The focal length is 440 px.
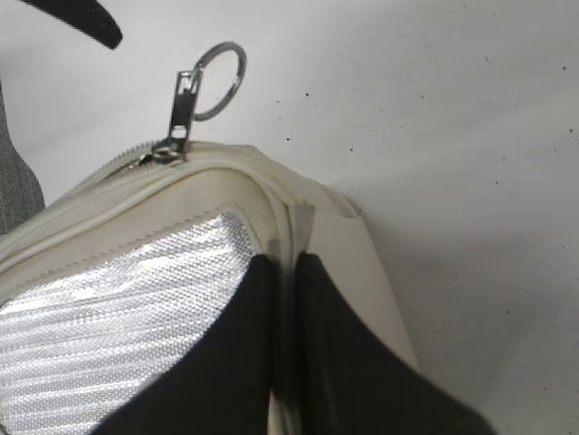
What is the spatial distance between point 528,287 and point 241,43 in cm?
21.2

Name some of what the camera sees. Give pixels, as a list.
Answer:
- slider (184, 104)

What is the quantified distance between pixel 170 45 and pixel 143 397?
0.276 meters

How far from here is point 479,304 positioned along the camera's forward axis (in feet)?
0.723

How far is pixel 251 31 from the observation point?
0.907 feet

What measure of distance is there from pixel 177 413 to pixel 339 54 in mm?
229

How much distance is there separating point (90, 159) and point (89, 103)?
4.1 centimetres

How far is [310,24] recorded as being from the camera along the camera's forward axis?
0.262 m

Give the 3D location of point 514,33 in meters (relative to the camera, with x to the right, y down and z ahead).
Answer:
(0.110, -0.082, 0.221)

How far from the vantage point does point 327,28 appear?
0.258 m

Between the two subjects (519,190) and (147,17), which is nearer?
(519,190)

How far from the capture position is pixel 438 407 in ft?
0.194

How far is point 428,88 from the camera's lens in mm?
235

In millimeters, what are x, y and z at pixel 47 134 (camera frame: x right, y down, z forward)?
(-183, -50, 336)

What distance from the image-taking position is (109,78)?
31.6 centimetres

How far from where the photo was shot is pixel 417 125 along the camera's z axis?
236 mm
